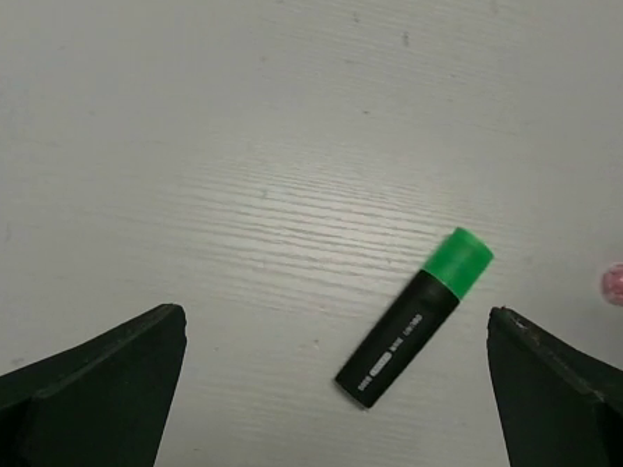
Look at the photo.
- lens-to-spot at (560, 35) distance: 0.332 m
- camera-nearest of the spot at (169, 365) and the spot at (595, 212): The spot at (169, 365)
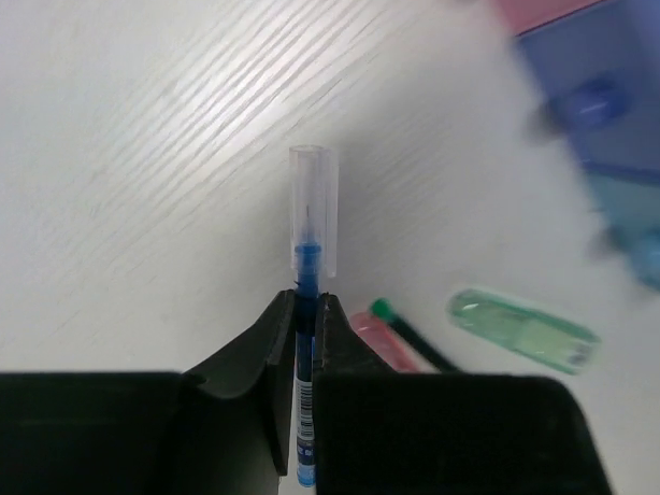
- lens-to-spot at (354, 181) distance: 0.203 m
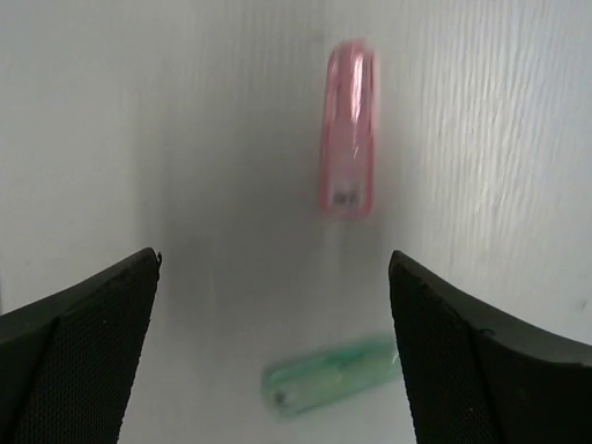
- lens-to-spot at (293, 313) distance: 0.256 m
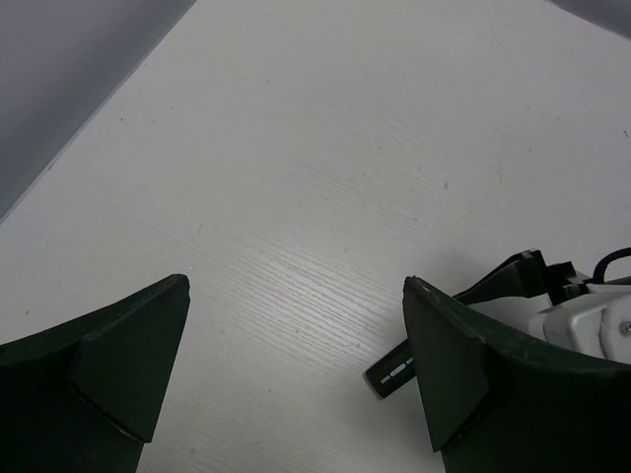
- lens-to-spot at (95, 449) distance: 0.087 m
